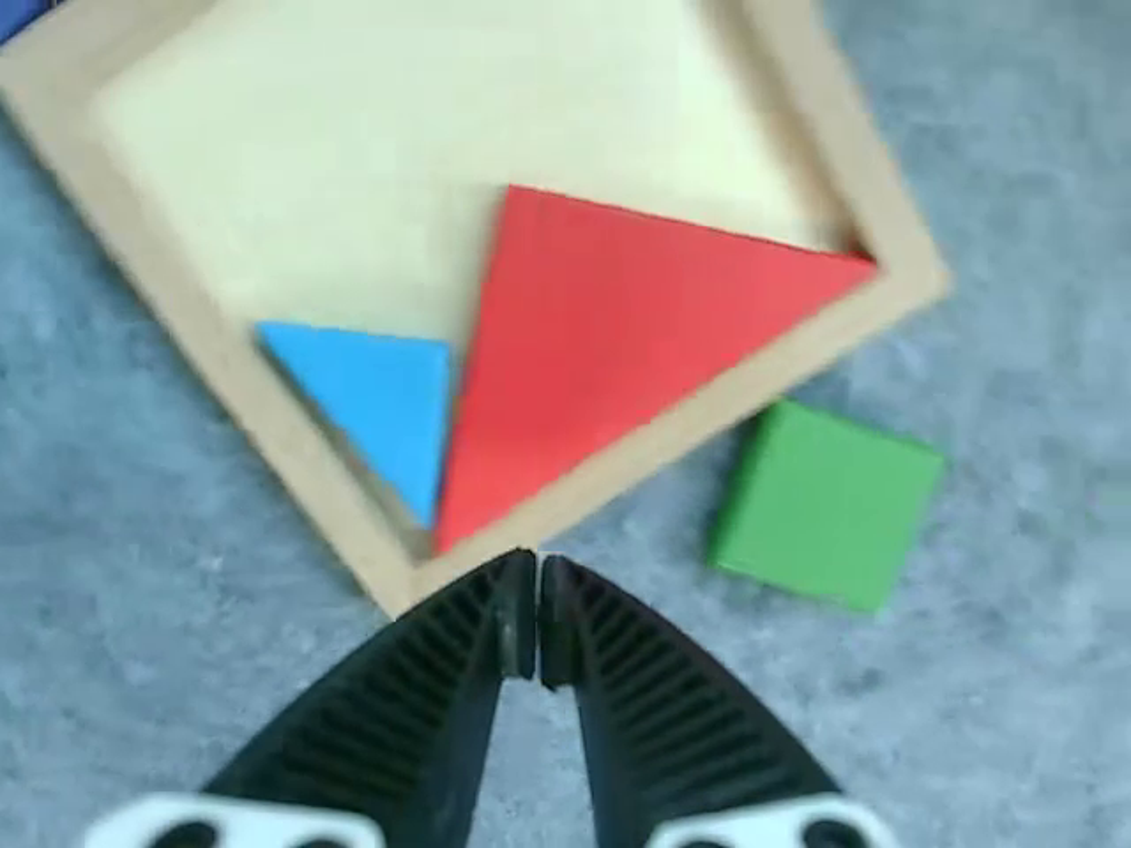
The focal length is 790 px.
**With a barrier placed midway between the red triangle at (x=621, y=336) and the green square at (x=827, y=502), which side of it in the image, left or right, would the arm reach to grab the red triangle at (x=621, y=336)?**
left

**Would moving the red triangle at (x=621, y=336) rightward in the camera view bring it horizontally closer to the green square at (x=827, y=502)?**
yes

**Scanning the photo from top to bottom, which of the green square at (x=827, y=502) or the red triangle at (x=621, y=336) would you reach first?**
the red triangle

